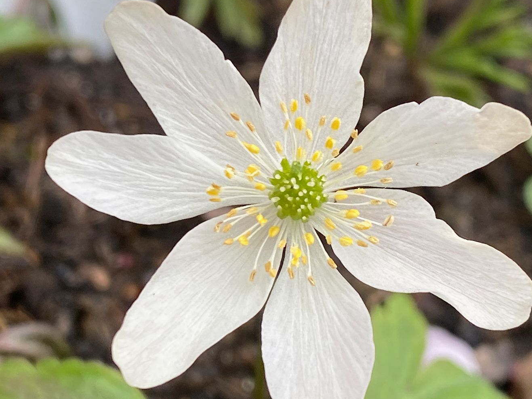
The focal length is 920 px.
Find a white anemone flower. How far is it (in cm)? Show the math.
Location: (289, 200)
Opposite edges: (150, 3), (371, 367)
Size in the image = √((371 - 150)² + (367 - 3)²) = 426 px
True size ≈ 3.2 cm
Distance = focal length · true size / size in the image = 920 · 3.2 / 426 = 6.9 cm
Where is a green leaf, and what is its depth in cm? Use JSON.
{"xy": [392, 359], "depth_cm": 8.7}
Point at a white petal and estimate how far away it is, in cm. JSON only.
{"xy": [322, 43], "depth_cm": 6.9}
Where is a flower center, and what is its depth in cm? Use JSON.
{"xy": [297, 190], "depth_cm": 7.3}
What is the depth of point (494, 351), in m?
0.109
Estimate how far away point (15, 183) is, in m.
0.109
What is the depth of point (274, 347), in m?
0.068
